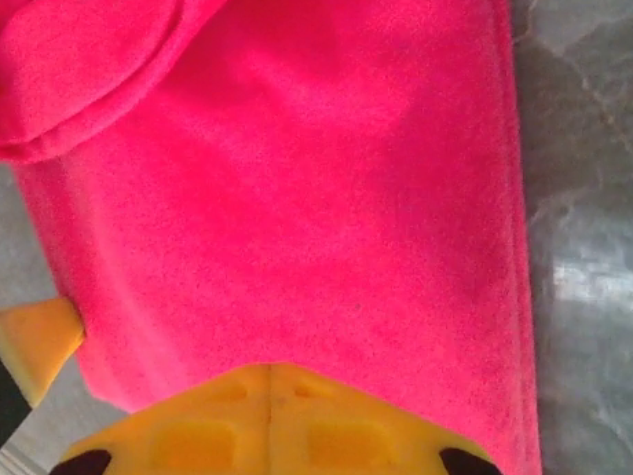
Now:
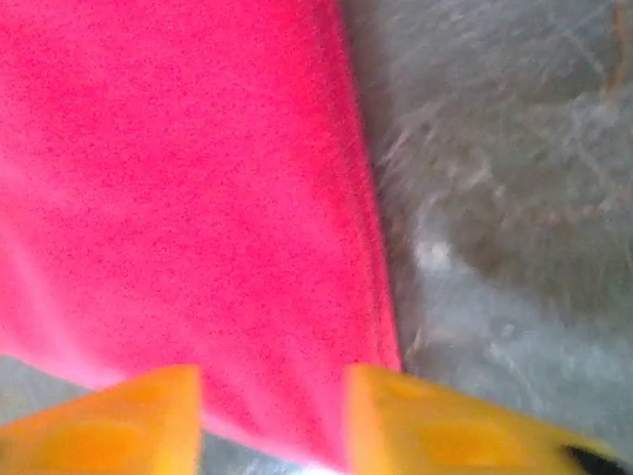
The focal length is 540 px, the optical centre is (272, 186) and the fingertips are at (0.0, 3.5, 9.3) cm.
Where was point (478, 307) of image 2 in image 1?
[593, 377]
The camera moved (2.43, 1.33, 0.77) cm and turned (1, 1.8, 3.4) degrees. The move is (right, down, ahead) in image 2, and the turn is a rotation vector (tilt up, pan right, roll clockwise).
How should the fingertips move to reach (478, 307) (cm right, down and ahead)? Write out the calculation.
In image 1: (593, 377)
Lens distortion: small
With the camera's turn undone = (593, 377) rotated by (-1, -1.8, -3.4) degrees = (583, 365)
Disparity in x = 583 - 478 = 105 px
Pixels from centre = 583 - 272 = 311 px
Depth = (focal length · move right - pixels from centre · move ahead) / disparity = (540 · 2.43 - 311 · 0.77) / 105 = (1312.2 - 239.47) / 105 = 1072.73 / 105 = 10.2 cm
Right of the camera = (x - centre x) · depth / focal length = (478 - 272) · 10.2 / 540 = 3.9 cm
Down from the camera = (y - centre y) · depth / focal length = (307 - 186) · 10.2 / 540 = 2.3 cm
From the fingertips = (right, down, depth) - fingertips = (3.9, 2.3, 10.2) - (0.0, 3.5, 9.3) = (3.9, -1.2, 0.9) cm
Between the fingers? maybe
